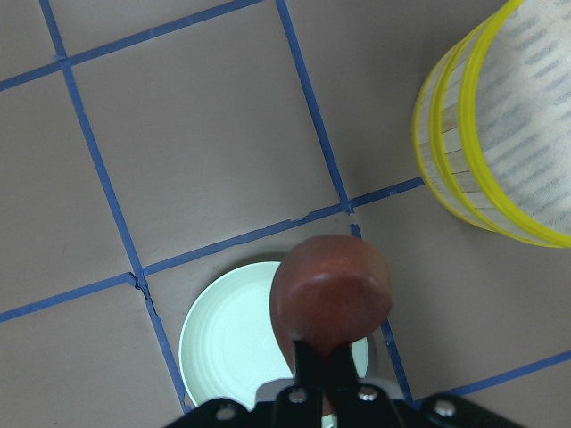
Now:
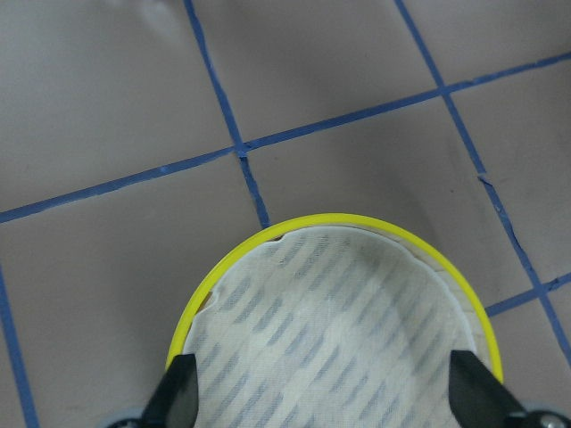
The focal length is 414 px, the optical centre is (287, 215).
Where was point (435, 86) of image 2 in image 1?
out of view
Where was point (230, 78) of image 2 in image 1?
out of view
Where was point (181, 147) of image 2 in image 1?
out of view
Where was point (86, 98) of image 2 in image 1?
out of view
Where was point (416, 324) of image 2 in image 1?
out of view
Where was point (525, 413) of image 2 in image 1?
on the gripper
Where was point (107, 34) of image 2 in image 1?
out of view
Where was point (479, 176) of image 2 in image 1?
out of view
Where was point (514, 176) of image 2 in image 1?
out of view
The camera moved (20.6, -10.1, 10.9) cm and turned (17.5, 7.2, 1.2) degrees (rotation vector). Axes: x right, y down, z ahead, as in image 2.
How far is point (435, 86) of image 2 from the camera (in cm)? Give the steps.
In image 1: out of view, so can't triangulate
Depth by eye ≈ 46.5 cm
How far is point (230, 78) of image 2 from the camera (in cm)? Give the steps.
In image 1: out of view, so can't triangulate
Depth by eye ≈ 43.7 cm
